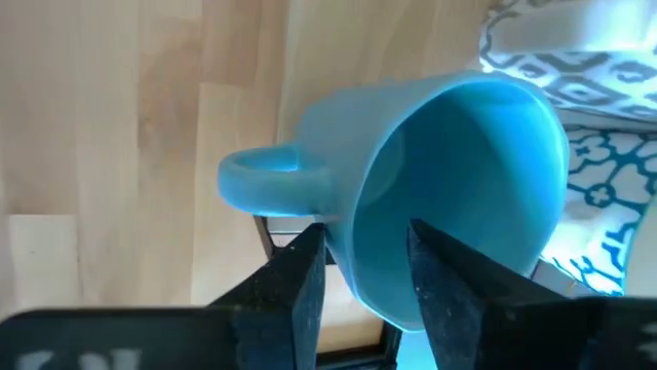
### Suppose the handle located at [268, 188] slid a tiny bit right within the picture. Would its on-screen distance from the light blue mug located at [459, 168] grow?
No.

### If the arm was aimed at the light blue mug located at [459, 168] but stopped at the handle located at [268, 188], on which side of its target did it miss, left or right?
Left.

